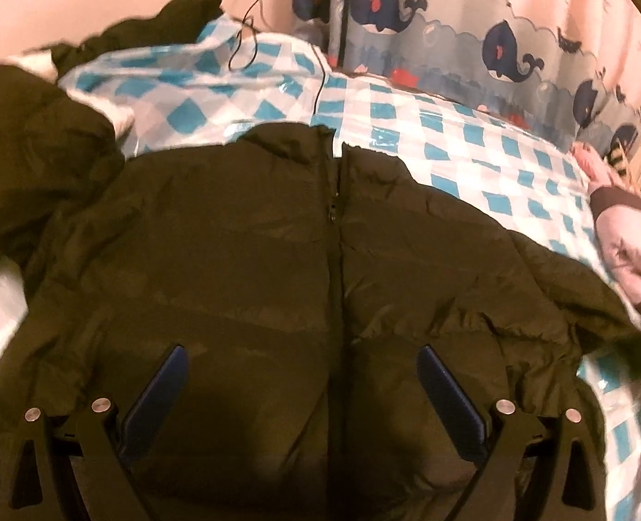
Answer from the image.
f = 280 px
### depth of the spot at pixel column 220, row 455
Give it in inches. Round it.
4 in

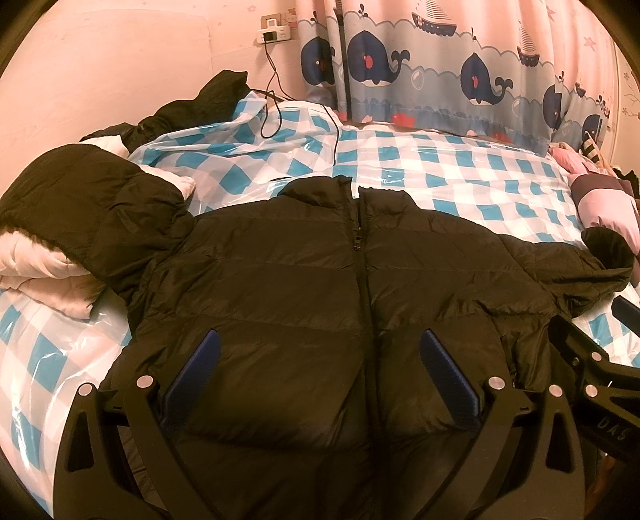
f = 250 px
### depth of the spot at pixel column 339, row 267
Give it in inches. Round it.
11 in

